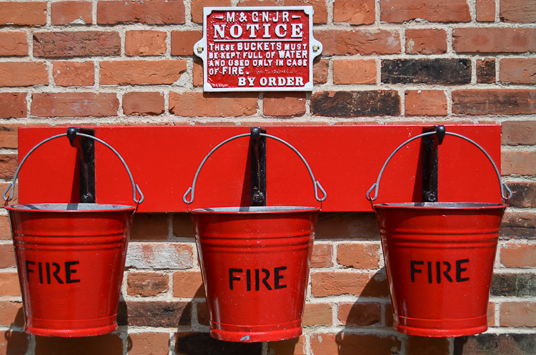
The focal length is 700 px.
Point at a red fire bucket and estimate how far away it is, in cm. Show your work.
Location: (254, 265)
Endpoints: (254, 341), (261, 133)
Span in the image = sqrt((261 - 254)^2 + (341 - 133)^2) = 208 px
Actual span: about 43.8 cm
Depth = focal length * actual span / span in the image = 700 * 43.8 / 208 = 147.4 cm
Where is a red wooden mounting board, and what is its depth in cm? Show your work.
Location: (286, 171)
Endpoints: (22, 168), (497, 164)
Span in the image = sqrt((497 - 22)^2 + (168 - 164)^2) = 475 px
Actual span: about 115.7 cm
Depth = focal length * actual span / span in the image = 700 * 115.7 / 475 = 170.5 cm
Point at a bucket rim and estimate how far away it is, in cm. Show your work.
Location: (70, 208)
Endpoints: (6, 208), (134, 208)
Span in the image = 134 - 6 = 128 px
Actual span: about 31.1 cm
Depth = focal length * actual span / span in the image = 700 * 31.1 / 128 = 170.1 cm
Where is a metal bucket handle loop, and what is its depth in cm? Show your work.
Location: (455, 134)
Endpoints: (382, 167), (498, 170)
Span in the image = sqrt((498 - 382)^2 + (170 - 167)^2) = 116 px
Actual span: about 27.2 cm
Depth = focal length * actual span / span in the image = 700 * 27.2 / 116 = 164.1 cm
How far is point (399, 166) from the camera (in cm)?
168.7
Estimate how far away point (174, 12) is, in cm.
174.6
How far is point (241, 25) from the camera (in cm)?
173.1
